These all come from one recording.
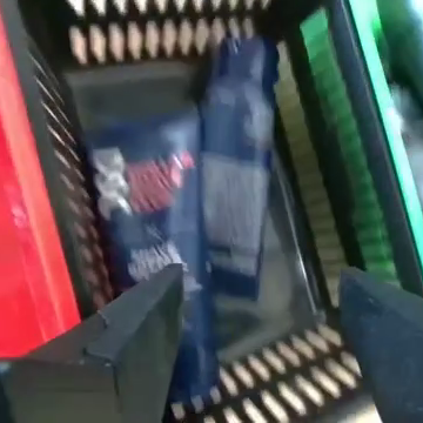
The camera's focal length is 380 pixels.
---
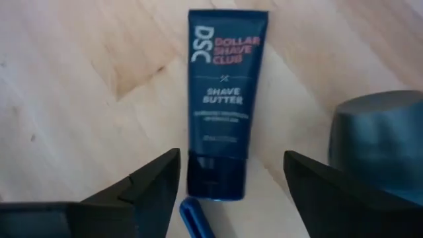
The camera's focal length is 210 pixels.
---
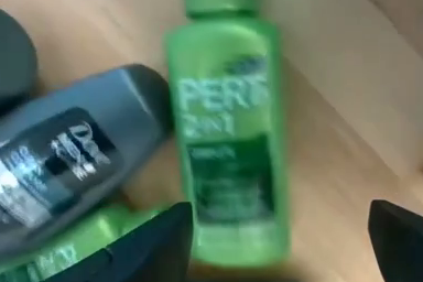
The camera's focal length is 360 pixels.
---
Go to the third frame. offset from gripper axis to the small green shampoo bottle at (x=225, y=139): 1 inch to the left; 1 inch up.
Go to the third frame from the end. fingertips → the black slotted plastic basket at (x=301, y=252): 3 inches.
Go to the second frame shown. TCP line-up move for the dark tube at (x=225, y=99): 0 inches to the left; 1 inch up.
